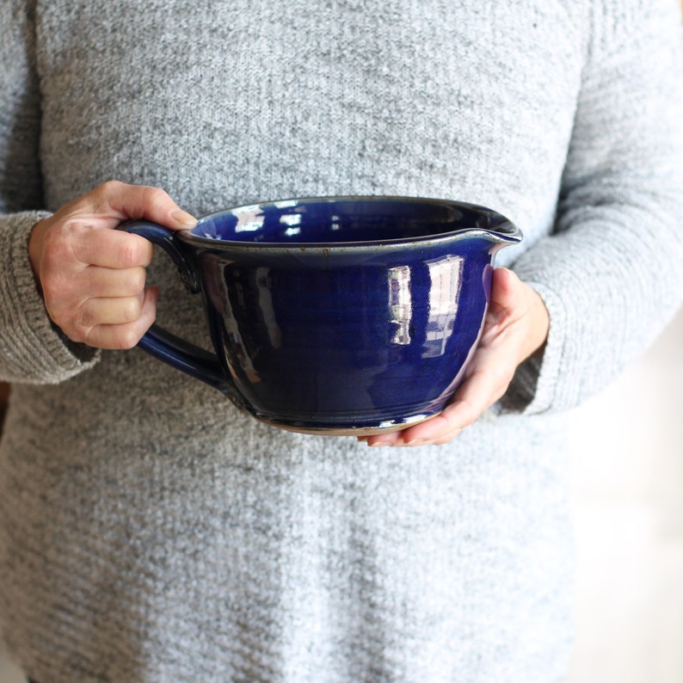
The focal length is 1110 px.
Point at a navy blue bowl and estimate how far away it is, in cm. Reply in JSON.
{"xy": [337, 307], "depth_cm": 59.4}
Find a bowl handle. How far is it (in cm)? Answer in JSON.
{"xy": [168, 339], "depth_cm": 67.5}
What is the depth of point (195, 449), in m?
0.785
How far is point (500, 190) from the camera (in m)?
0.785
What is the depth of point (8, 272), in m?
0.722
